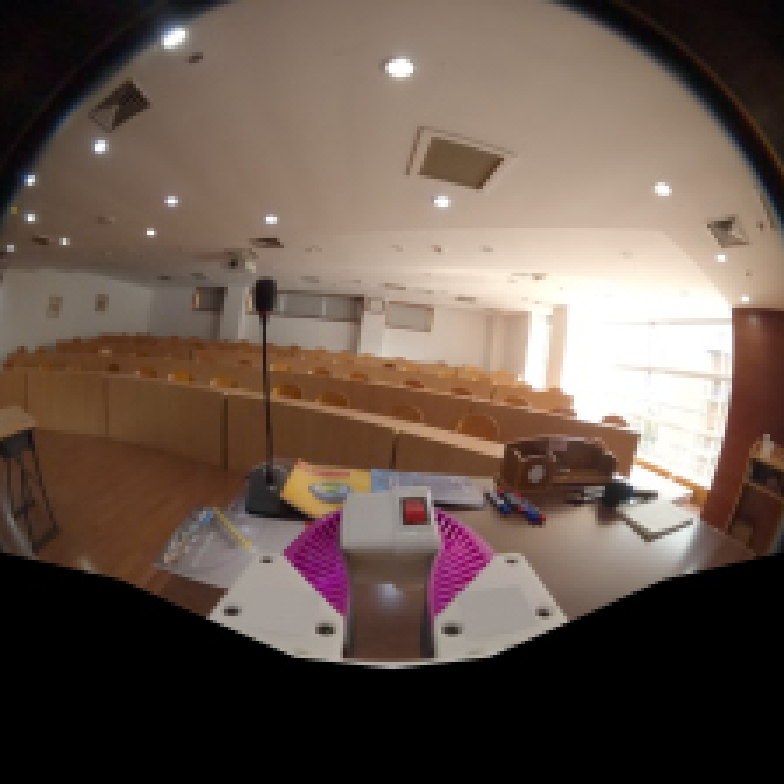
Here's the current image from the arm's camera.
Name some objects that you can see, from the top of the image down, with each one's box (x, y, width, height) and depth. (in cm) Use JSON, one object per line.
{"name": "black desk microphone", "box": [245, 280, 56, 242], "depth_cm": 58.3}
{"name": "orange chair", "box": [392, 406, 32, 18], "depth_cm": 291.9}
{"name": "orange chair", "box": [455, 413, 45, 28], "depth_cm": 278.6}
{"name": "yellow book", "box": [280, 462, 91, 56], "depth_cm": 64.4}

